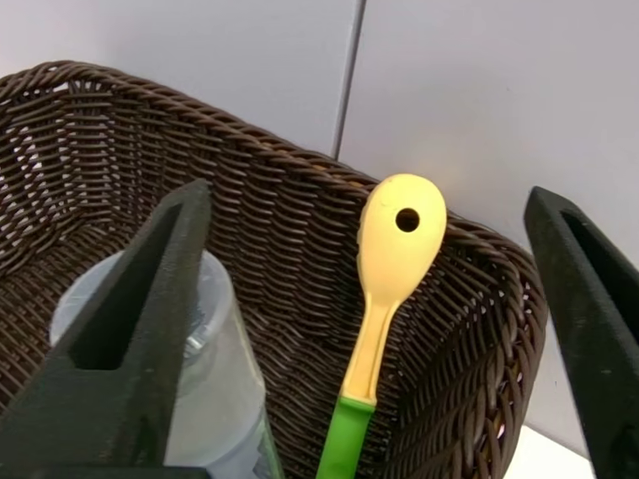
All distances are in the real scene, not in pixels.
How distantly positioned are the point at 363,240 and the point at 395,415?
0.099 metres

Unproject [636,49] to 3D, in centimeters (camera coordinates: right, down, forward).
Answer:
(10.5, -6.3, 17.9)

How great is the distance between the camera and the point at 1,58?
0.381 metres

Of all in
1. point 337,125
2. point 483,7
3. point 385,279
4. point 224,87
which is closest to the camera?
point 483,7

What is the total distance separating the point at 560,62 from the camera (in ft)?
0.633

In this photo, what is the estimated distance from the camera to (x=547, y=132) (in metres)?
0.209

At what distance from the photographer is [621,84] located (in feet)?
0.612

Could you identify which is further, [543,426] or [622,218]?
[543,426]

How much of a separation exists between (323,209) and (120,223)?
15.5 cm

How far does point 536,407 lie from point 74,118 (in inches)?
11.91

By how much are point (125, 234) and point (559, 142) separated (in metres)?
0.259

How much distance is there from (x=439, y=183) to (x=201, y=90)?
13.9 centimetres

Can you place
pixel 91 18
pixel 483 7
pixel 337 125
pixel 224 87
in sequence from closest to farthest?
pixel 483 7
pixel 337 125
pixel 224 87
pixel 91 18

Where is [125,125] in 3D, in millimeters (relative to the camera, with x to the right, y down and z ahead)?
(-113, -66, 316)

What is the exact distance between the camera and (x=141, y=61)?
30.6 cm

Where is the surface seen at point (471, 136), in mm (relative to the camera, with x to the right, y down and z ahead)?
(63, -43, 226)

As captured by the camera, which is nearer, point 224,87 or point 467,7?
point 467,7

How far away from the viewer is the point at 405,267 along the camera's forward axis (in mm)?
220

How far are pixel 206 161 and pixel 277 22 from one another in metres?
0.085

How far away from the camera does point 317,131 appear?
0.875ft

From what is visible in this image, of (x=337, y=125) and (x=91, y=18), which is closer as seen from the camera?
(x=337, y=125)

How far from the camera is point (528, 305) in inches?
8.35

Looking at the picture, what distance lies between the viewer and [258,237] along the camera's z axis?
0.298 m
